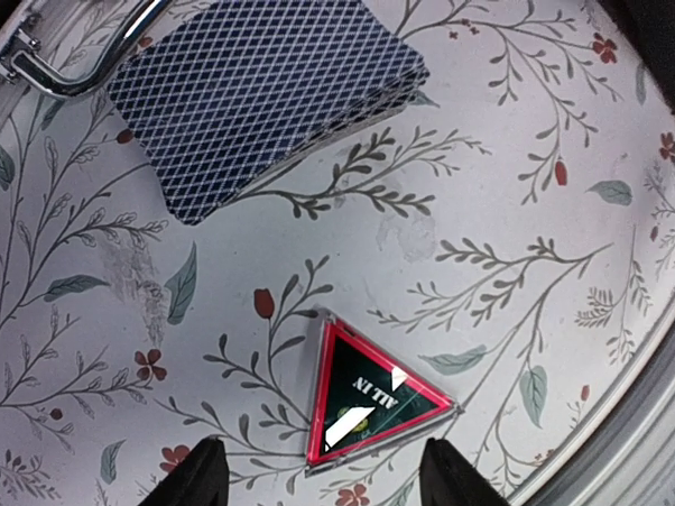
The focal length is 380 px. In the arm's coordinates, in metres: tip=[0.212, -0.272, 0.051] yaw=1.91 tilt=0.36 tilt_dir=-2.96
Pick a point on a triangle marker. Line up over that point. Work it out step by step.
Triangle marker: at (372, 403)
Spot straight below the gripper: (317, 392)
Gap right in the picture: about 0.020 m
Gap up in the picture: about -0.005 m
Picture right, in the arm's axes = (cos(yaw), sin(yaw)) = (cos(1.91), sin(1.91)) = (-0.333, 0.943)
Picture up, in the arm's axes = (-sin(yaw), cos(yaw)) = (-0.943, -0.333)
Move = gap right * picture right + gap up * picture up = 0.020 * (-0.333, 0.943) + (-0.005) * (-0.943, -0.333) = (-0.002, 0.021) m
Target = tip + move = (0.212, -0.272) + (-0.002, 0.021) = (0.210, -0.251) m
Length of the move = sqrt((-0.002)^2 + 0.021^2) = 0.021 m
Lined up to begin with (within 0.02 m)? 0.021 >= 0.02, so no
